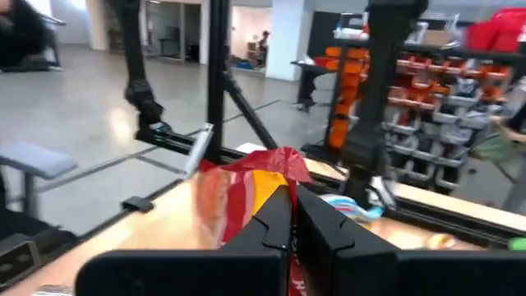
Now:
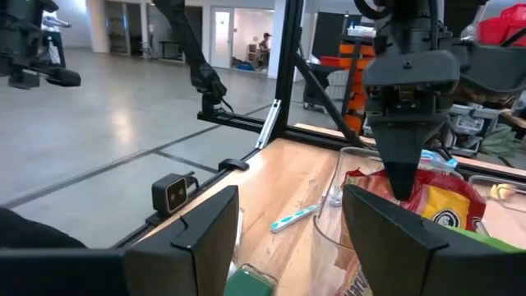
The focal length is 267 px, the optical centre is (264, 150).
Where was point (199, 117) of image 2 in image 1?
[138, 137]
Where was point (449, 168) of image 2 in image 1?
[372, 218]
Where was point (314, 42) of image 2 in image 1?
[309, 42]
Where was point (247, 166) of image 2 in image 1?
[152, 207]
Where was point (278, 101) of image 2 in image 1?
[210, 125]
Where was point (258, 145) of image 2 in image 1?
[182, 176]
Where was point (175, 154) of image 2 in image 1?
[157, 158]
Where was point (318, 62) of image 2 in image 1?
[312, 62]
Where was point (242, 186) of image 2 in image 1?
[129, 237]
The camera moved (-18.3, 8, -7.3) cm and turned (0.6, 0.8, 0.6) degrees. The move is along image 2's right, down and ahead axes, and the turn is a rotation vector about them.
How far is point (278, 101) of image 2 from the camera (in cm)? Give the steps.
Same point in image 1: (210, 125)
Lens distortion: small
Without the rotation = (210, 125) rotated by (-0.6, -0.8, -0.6) degrees = (206, 128)
Shift in x = 206 − 278 = -72 px
Pixels from centre = 206 − 264 = -58 px
Depth = (focal length × move right − pixels from centre × move ahead) / shift = (267 × (-18.3) − (-58) × (-7.3)) / (-72) = (-4886.1 − 423.4) / (-72) = -5309.5 / (-72) = 73.7 cm
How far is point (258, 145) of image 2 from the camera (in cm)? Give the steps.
Same point in image 1: (182, 176)
Lens distortion: small
Without the rotation = (182, 176) rotated by (-0.6, -0.8, -0.6) degrees = (178, 180)
Shift in x = 178 − 258 = -80 px
Pixels from centre = 178 − 264 = -86 px
Depth = (focal length × move right − pixels from centre × move ahead) / shift = (267 × (-18.3) − (-86) × (-7.3)) / (-80) = (-4886.1 − 627.8) / (-80) = -5513.9 / (-80) = 68.9 cm
